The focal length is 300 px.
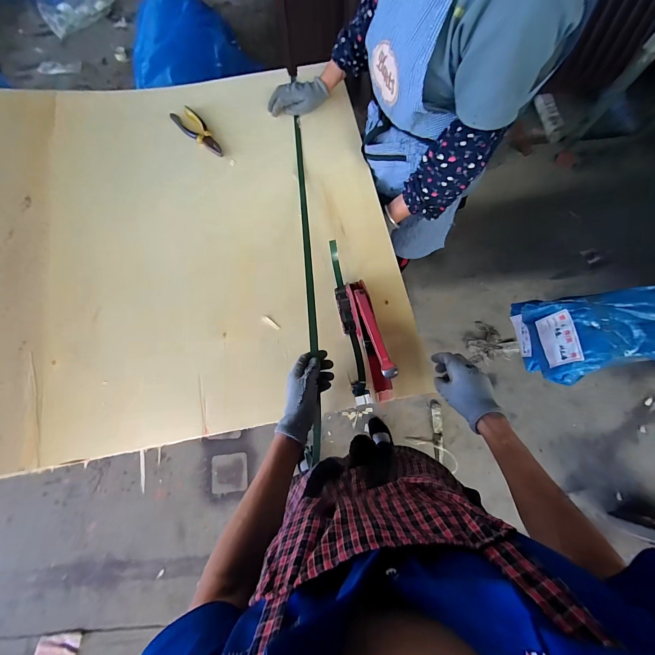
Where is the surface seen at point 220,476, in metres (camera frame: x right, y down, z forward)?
(-0.505, 0.704, 1.392)

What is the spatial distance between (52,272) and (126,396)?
0.352 meters

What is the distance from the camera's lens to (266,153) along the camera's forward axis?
2.691 feet

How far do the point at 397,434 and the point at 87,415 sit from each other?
47.43 inches

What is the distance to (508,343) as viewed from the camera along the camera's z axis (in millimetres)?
1552

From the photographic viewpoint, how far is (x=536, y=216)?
1.776 meters

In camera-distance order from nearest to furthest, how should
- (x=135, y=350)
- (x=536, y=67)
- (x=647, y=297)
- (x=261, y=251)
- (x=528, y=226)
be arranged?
(x=536, y=67) < (x=135, y=350) < (x=261, y=251) < (x=647, y=297) < (x=528, y=226)

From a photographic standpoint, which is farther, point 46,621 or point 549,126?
point 549,126

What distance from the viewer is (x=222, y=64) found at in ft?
5.840

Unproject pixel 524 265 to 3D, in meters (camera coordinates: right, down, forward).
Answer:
(1.202, -0.378, 1.800)

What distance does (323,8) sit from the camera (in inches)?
63.24

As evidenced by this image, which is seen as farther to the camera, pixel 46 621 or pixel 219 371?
pixel 46 621

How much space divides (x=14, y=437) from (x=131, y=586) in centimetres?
111.6

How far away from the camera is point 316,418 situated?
571mm

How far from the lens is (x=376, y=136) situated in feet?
2.408

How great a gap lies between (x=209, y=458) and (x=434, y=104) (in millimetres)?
1548

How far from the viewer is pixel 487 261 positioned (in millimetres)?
1812

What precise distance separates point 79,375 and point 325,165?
0.774 m

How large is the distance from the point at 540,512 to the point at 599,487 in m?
1.477

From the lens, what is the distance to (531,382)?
1.515m

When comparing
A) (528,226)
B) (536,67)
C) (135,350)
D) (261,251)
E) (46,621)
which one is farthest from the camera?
(528,226)

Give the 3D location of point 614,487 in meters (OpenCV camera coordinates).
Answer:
(1.364, 0.761, 1.402)

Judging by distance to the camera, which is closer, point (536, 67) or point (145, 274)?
point (536, 67)
